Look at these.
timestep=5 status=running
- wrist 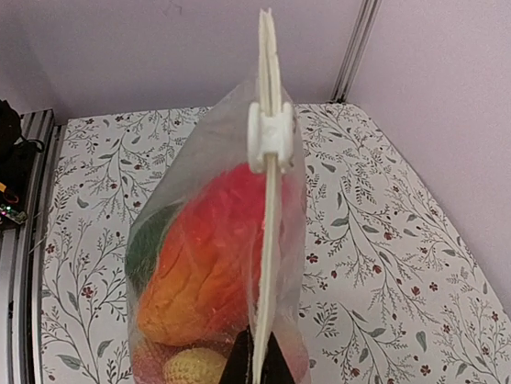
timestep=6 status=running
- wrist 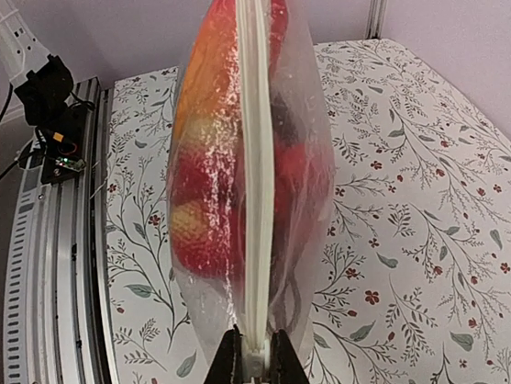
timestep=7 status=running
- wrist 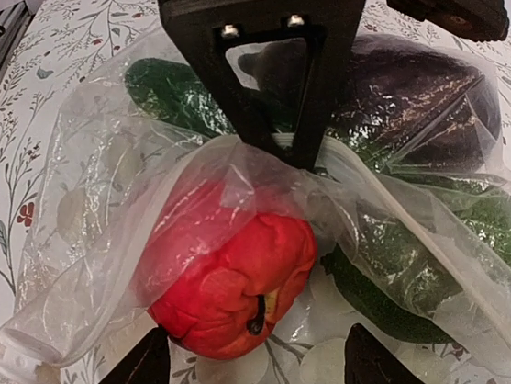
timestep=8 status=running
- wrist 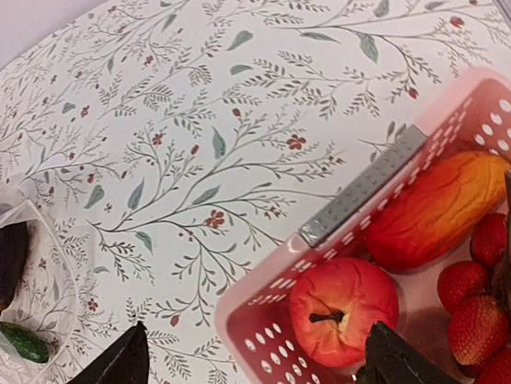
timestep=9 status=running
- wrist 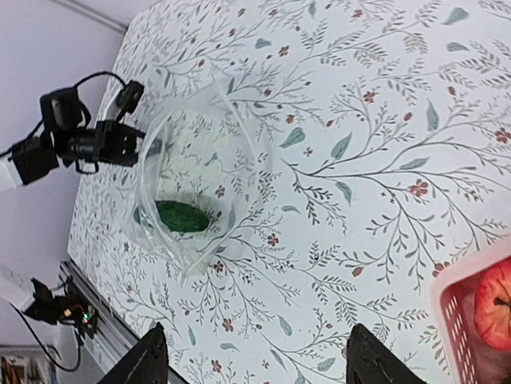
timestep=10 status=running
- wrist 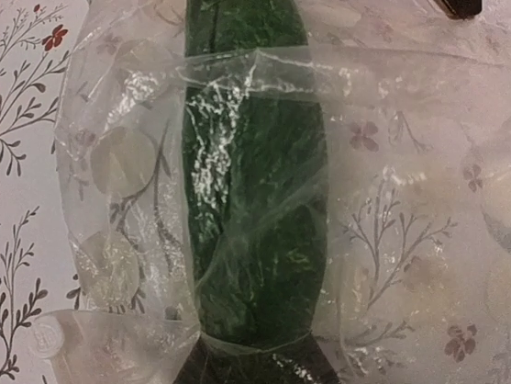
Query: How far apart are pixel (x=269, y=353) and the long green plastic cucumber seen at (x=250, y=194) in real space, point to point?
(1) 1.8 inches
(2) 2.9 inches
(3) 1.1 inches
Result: 1
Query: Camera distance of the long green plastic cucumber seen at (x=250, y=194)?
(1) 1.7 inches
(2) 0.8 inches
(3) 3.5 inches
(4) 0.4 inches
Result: 3
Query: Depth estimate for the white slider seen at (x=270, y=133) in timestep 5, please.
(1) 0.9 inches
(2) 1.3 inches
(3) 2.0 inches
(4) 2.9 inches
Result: 4
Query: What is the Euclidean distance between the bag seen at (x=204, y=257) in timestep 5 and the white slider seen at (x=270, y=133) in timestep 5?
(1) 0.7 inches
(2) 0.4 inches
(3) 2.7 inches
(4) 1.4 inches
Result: 3
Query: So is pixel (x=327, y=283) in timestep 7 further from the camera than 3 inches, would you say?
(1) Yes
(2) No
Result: 1
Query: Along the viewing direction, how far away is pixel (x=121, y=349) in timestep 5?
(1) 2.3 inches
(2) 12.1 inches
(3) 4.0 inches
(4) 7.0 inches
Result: 2
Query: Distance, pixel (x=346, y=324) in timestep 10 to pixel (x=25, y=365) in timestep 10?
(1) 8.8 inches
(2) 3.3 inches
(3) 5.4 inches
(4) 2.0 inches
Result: 3
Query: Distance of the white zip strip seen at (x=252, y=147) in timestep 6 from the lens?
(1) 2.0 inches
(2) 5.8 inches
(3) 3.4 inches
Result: 3
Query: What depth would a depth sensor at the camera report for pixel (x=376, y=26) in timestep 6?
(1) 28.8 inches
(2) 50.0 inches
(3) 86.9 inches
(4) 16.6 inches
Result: 1
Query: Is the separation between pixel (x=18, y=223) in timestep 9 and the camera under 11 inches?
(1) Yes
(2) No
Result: 2
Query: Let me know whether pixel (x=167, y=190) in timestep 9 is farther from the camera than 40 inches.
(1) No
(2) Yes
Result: 1
